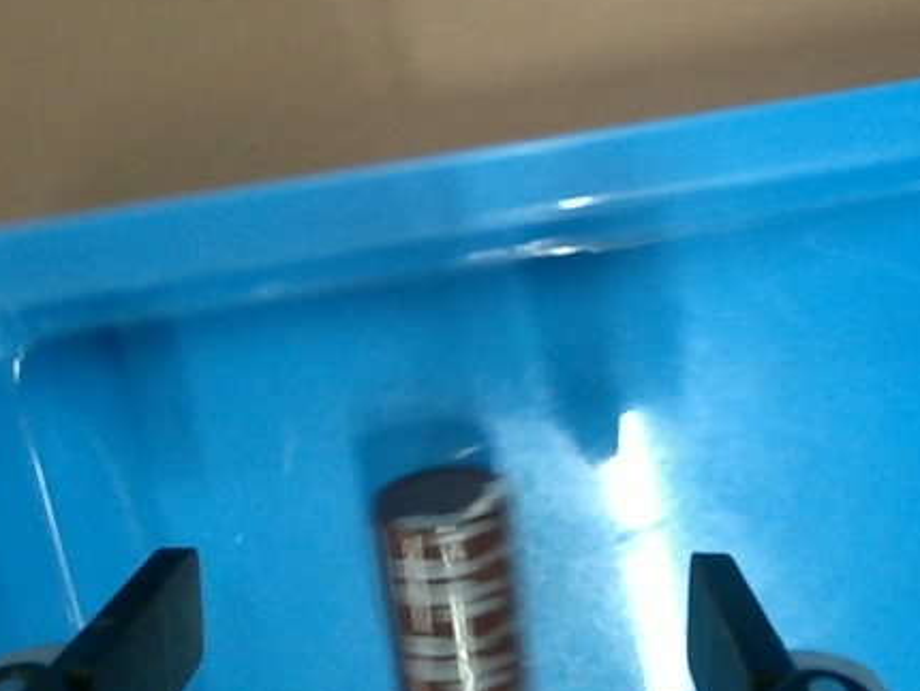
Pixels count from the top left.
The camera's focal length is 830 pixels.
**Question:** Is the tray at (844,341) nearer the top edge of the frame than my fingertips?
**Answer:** Yes.

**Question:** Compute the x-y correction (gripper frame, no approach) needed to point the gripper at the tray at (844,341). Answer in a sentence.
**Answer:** Getting the TCP in line with the tray takes 0.086 metres to the right and 0.048 metres up.

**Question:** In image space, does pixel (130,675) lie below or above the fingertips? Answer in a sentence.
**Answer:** Pixel (130,675) appears below the fingertips in the shot.

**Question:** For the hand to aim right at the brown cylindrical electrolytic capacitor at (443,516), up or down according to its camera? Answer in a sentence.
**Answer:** To line up on the brown cylindrical electrolytic capacitor, the camera view shows the gripper should go up.

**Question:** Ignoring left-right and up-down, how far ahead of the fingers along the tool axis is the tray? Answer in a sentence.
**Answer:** Along the tool axis, the tray sits beyond the tool tip by 0.021 metres.

